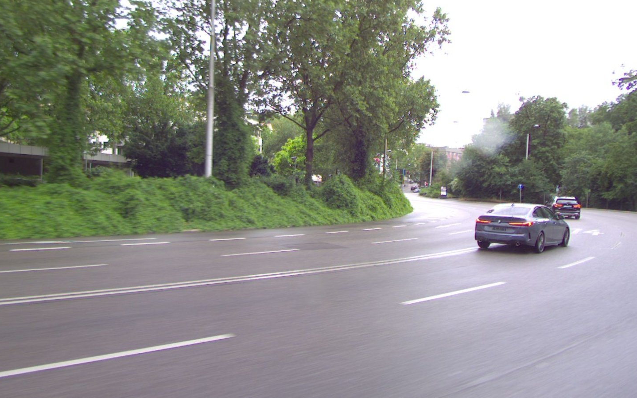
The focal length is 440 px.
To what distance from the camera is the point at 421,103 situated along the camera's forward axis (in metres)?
35.9

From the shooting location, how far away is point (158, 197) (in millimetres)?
19495

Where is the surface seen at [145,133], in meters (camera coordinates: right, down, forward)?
(-15.15, -5.51, 36.86)

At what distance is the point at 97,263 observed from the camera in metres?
9.23

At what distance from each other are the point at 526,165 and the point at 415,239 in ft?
227

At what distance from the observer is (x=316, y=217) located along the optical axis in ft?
82.7

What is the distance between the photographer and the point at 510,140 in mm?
81040

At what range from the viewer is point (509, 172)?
7878 cm

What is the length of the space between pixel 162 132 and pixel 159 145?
7.87 feet

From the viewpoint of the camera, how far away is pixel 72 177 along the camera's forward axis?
18800 millimetres

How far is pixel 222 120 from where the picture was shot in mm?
24686

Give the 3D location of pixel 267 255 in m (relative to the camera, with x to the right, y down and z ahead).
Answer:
(-1.29, 1.37, 10.82)

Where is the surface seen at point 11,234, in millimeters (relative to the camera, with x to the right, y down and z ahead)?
(-10712, 1193, 14389)

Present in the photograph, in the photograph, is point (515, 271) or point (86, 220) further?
point (86, 220)

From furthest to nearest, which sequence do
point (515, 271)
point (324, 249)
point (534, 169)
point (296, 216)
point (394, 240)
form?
point (534, 169), point (296, 216), point (394, 240), point (324, 249), point (515, 271)

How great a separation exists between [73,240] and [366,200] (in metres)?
21.6

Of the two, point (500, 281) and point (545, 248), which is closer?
point (500, 281)

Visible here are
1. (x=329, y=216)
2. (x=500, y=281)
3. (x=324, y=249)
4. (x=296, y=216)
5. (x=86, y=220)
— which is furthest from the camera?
(x=329, y=216)

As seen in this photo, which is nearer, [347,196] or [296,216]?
[296,216]

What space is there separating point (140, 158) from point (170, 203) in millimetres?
18684

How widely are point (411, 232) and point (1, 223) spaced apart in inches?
615

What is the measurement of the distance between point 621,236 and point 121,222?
65.1 feet

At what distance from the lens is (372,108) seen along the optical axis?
1220 inches
